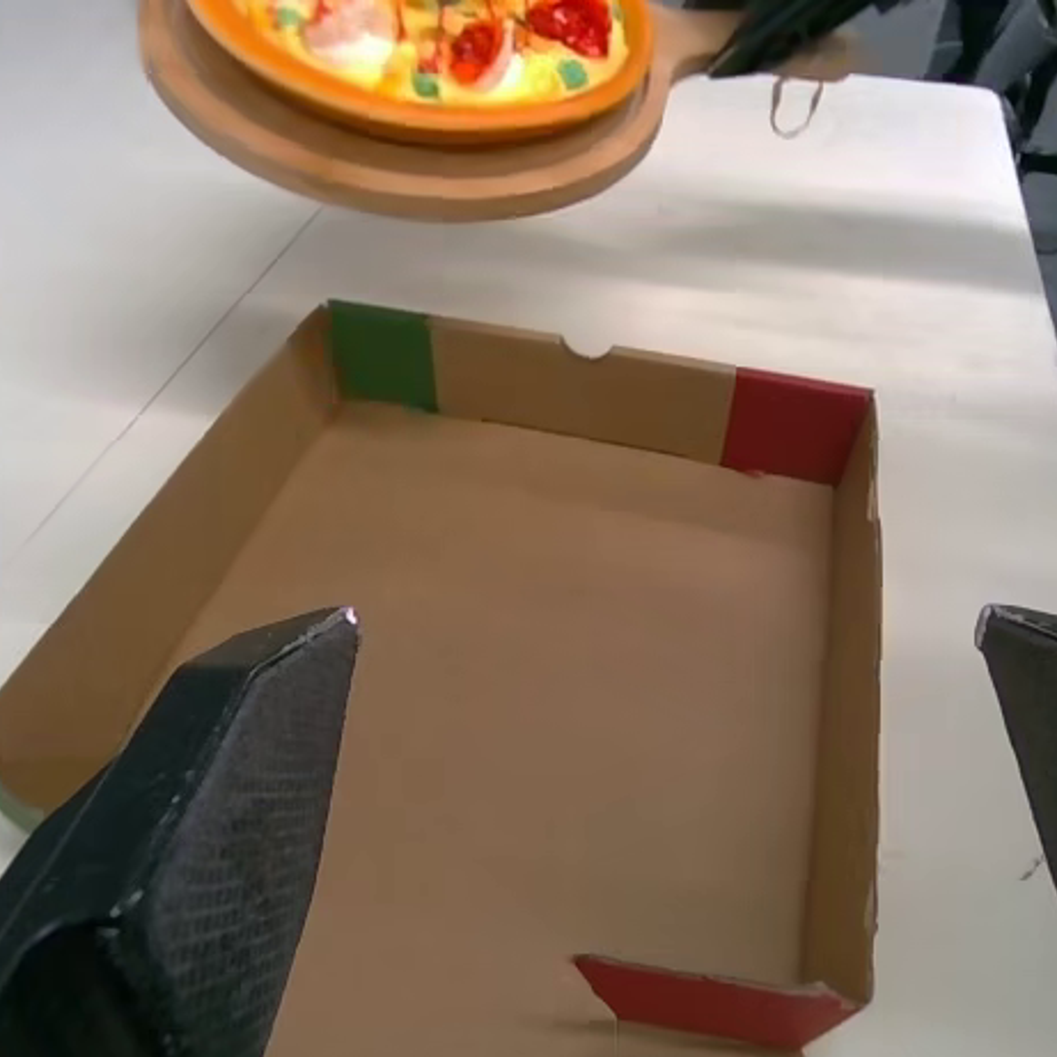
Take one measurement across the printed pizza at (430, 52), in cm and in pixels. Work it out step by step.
Real size ≈ 11.3 cm
Endpoints: (290, 52), (627, 52)
Size in pixels = 627 - 290 = 337 px
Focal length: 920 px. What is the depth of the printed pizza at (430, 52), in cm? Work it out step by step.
Depth = focal length * real size / size in pixels = 920 * 11.3 / 337 = 30.8 cm
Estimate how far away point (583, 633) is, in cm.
30.5
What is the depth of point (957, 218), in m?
0.533
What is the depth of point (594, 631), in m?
0.306
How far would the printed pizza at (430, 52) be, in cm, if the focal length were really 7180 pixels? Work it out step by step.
Depth = focal length * real size / size in pixels = 7180 * 11.3 / 337 = 240.8 cm
